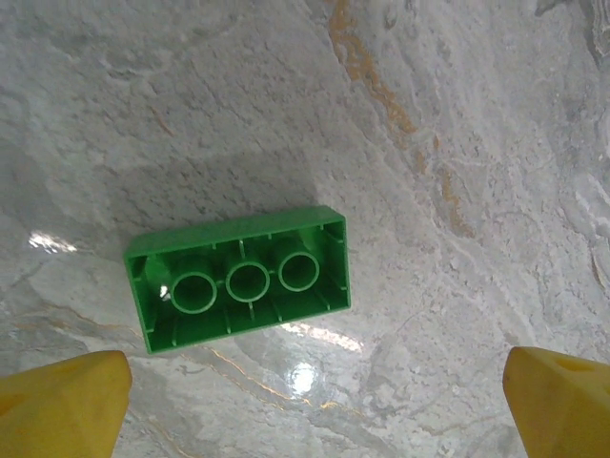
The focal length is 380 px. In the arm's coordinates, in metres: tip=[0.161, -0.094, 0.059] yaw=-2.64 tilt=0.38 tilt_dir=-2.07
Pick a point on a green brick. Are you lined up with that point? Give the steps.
Green brick: at (214, 281)
Spot straight below the gripper: (285, 317)
Error right in the image ≈ -0.021 m
Error up in the image ≈ 0.014 m
Image right, in the arm's axes = (cos(yaw), sin(yaw)) = (cos(-2.64), sin(-2.64)) = (-0.877, -0.481)
Image up, in the arm's axes = (-sin(yaw), cos(yaw)) = (0.481, -0.877)
Move = error right × image right + error up × image up = -0.021 × (-0.877, -0.481) + 0.014 × (0.481, -0.877) = (0.025, -0.002) m
Goal = tip + move = (0.161, -0.094) + (0.025, -0.002) = (0.186, -0.096) m
Distance to move = √(0.025² + (-0.002)²) = 0.025 m
Lined up (within 0.02 m)? 0.025 ≥ 0.02, so no
